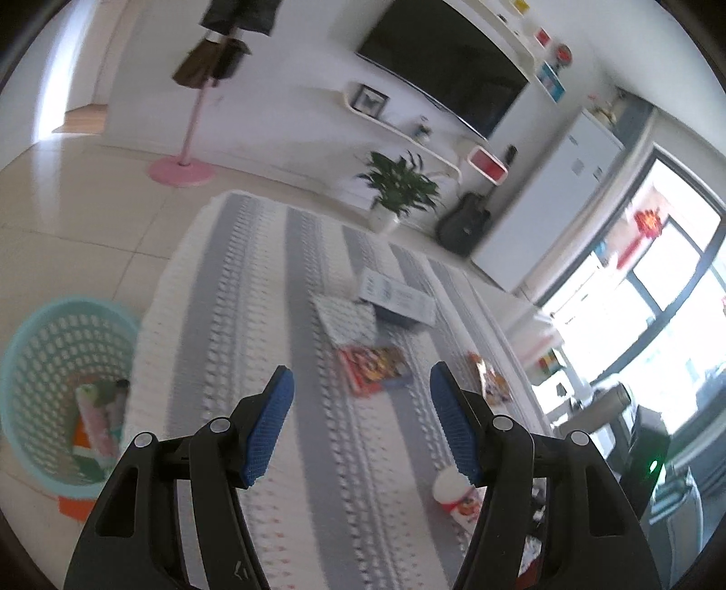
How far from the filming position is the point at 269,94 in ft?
3.818

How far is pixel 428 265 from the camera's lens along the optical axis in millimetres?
661

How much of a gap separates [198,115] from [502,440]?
5.025ft

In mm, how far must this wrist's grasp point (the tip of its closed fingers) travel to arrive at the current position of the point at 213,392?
168

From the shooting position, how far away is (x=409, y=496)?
0.229 m

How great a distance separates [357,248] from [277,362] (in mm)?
322

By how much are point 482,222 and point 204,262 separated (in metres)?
2.171

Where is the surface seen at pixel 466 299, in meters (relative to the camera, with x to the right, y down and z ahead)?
(0.248, 0.000, 0.642)

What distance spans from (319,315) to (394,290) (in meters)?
0.122

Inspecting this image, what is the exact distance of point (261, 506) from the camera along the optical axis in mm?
164

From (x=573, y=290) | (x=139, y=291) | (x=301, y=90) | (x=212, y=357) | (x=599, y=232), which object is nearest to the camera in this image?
(x=212, y=357)

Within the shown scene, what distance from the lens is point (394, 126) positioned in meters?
1.486

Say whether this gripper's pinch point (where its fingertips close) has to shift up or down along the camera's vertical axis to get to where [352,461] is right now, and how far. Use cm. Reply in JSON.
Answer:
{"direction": "down", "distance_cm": 12.1}

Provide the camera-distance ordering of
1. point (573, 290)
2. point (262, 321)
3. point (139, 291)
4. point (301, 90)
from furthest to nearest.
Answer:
1. point (573, 290)
2. point (301, 90)
3. point (139, 291)
4. point (262, 321)

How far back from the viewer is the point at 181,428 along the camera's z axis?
176 millimetres

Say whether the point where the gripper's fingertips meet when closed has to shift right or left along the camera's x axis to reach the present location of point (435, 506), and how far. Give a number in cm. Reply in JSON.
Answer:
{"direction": "right", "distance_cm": 7.7}

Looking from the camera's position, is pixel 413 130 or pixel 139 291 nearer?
pixel 139 291

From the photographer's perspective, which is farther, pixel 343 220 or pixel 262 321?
pixel 343 220

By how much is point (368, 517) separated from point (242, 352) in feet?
0.666

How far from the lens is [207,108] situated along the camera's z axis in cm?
109.1

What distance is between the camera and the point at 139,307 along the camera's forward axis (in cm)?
59.2

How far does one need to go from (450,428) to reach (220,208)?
1.533ft

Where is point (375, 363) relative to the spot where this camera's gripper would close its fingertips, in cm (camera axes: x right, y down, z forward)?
(1.4, 4.6, 21.4)

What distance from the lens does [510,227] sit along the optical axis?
1912 mm

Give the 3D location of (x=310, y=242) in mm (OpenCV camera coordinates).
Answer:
(-93, -99, 473)

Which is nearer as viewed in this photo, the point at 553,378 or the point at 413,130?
the point at 553,378

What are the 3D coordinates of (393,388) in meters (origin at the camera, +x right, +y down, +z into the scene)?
(0.037, 0.110, 0.331)
